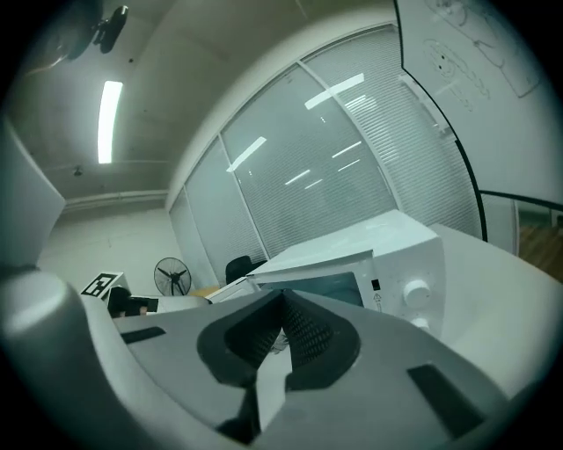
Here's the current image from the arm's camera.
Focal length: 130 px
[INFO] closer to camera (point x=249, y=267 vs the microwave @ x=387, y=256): The microwave @ x=387, y=256
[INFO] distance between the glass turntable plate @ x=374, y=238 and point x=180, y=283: Can't see any glass turntable plate
